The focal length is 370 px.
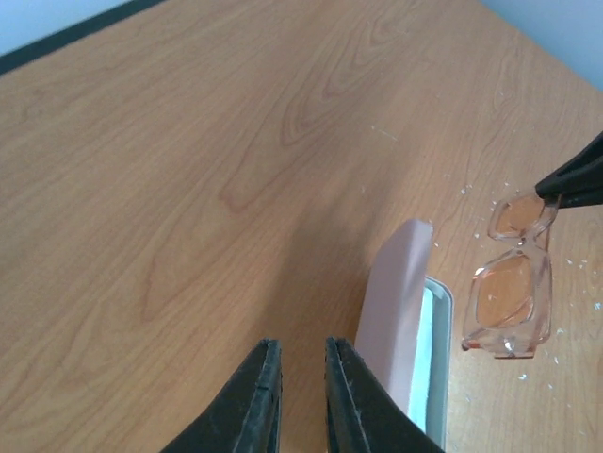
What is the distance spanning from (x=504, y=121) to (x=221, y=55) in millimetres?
395

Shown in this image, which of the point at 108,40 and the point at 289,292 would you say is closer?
the point at 289,292

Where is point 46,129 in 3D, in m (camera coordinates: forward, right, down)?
(0.273, -0.188, -0.073)

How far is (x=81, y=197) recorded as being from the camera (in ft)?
0.85

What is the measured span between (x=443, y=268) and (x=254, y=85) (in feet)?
0.85

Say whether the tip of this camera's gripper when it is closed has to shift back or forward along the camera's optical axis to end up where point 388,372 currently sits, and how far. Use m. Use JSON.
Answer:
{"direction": "forward", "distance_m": 0.102}

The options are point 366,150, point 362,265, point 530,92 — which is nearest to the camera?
point 362,265

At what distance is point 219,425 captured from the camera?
2.20 inches

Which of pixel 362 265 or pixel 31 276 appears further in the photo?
pixel 362 265

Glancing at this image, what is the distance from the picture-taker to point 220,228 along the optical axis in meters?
0.29

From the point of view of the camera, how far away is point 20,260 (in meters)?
0.23

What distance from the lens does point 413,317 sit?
0.701 ft

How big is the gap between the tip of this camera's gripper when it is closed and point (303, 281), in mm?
197

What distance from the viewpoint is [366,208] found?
1.148ft

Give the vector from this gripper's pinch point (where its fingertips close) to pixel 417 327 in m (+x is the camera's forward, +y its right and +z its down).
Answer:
(0.116, 0.067, 0.023)

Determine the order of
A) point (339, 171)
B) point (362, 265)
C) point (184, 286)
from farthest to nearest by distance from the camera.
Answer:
point (339, 171) → point (362, 265) → point (184, 286)

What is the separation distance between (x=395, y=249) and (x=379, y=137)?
0.614 ft

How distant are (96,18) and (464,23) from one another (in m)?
0.56

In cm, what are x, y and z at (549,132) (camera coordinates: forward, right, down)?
(54.7, 37.7, -14.2)

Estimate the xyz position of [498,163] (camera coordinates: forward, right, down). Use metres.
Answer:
(0.462, 0.253, -0.080)

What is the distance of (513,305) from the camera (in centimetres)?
20.2

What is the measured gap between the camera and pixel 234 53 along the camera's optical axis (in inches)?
15.09

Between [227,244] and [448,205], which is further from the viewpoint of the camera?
[448,205]

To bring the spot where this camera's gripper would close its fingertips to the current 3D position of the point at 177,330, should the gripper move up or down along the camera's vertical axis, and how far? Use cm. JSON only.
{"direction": "down", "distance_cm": 3.3}

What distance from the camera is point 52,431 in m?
0.20

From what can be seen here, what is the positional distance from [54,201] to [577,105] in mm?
769

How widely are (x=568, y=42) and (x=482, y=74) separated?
0.995 ft
